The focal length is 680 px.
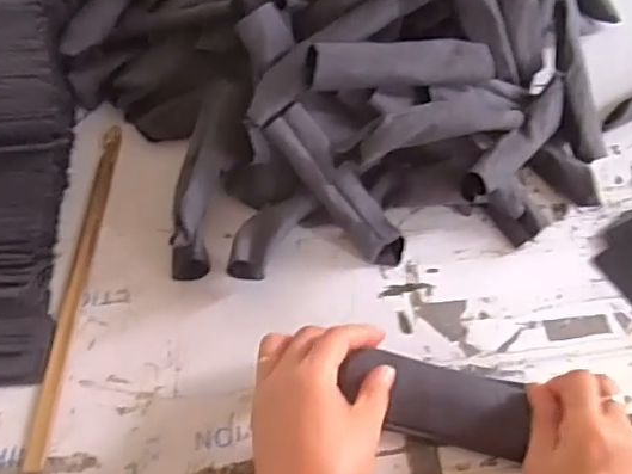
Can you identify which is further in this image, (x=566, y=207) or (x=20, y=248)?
(x=566, y=207)

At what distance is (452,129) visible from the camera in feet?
1.623

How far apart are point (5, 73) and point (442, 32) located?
1.138ft

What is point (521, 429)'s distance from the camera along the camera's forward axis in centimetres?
46.1

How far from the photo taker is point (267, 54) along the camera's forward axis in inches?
20.14

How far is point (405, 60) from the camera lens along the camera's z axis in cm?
51.0

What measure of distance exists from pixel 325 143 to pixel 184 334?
172 millimetres

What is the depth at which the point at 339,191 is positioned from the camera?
503mm

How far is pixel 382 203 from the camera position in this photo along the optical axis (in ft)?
1.765

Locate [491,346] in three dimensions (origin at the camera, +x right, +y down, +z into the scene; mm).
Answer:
(130, 81, 501)

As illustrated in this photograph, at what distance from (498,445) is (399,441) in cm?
6.7

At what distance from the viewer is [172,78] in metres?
0.568

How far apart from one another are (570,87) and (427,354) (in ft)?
0.839

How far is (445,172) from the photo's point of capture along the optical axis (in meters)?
0.521

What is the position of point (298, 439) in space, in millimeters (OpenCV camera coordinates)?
(-9, 114, 395)

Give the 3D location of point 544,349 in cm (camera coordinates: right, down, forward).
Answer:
(17.0, 8.3, 50.3)

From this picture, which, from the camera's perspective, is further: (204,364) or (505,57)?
(505,57)

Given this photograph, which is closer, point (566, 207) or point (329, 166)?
point (329, 166)

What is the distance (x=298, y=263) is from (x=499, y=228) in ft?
0.536

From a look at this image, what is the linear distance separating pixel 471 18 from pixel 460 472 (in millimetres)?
341

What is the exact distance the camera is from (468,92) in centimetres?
54.0
